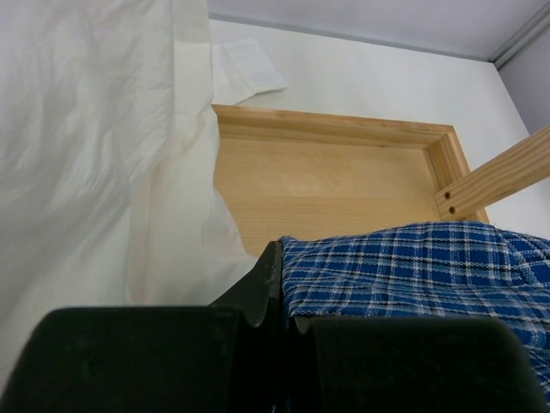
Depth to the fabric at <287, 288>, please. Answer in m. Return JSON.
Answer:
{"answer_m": 0.093}
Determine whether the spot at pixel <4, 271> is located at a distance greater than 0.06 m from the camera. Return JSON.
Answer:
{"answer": true}
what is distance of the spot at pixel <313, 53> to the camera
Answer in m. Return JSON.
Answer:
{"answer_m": 0.562}
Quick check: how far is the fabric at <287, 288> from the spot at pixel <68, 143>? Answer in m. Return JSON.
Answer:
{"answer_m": 0.089}
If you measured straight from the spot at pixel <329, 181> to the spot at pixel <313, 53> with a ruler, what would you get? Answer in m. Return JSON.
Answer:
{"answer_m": 0.246}
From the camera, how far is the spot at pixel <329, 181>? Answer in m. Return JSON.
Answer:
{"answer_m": 0.459}
